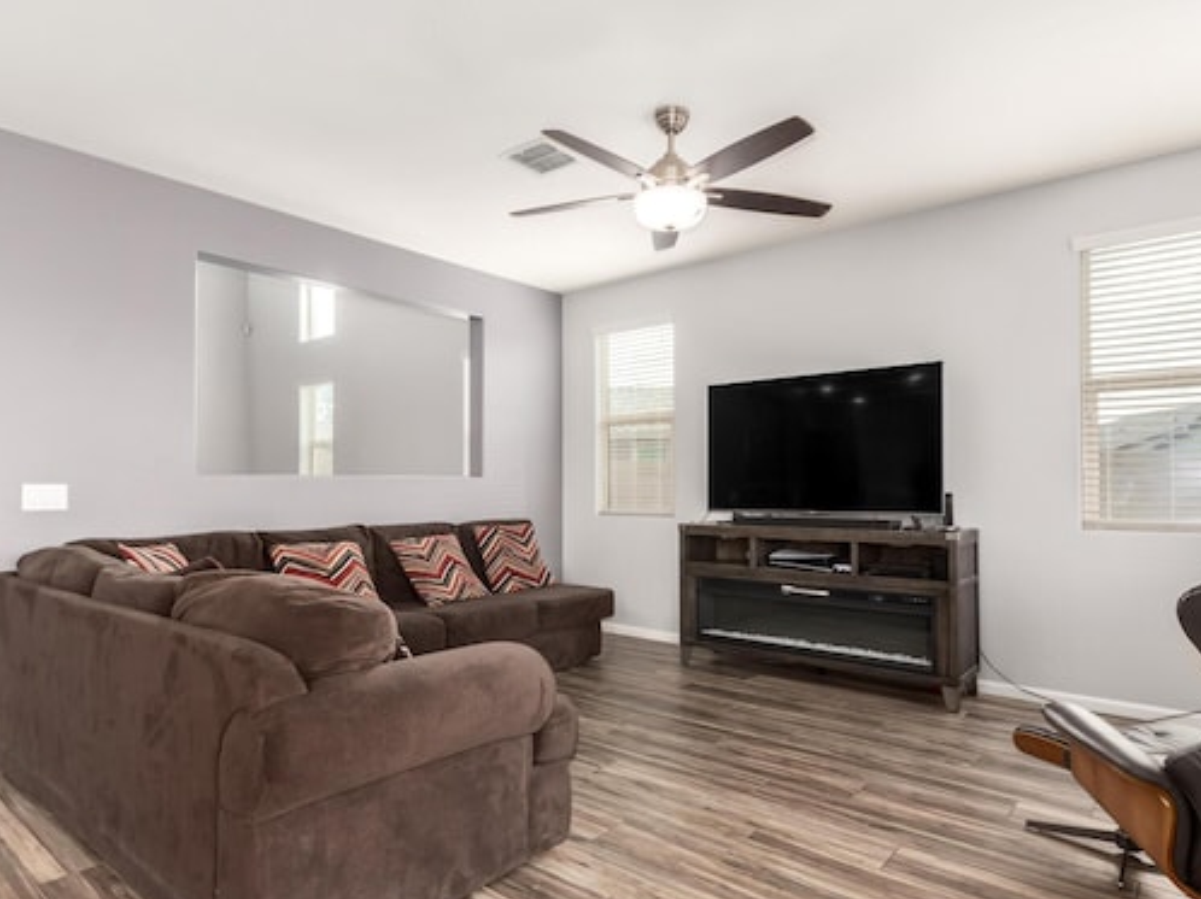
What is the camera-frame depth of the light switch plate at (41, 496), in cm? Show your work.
Edges: (20, 497), (69, 497)
Physical span across the view ~ 21.9 cm
Span in the image = 69 - 20 = 49 px
Focal length ~ 750 px
Depth = focal length * physical span / span in the image = 750 * 21.9 / 49 = 335.2 cm
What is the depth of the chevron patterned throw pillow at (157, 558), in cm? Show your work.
Edges: (121, 558), (187, 558)
Physical span across the view ~ 29.7 cm
Span in the image = 187 - 121 = 66 px
Depth = focal length * physical span / span in the image = 750 * 29.7 / 66 = 337.5 cm
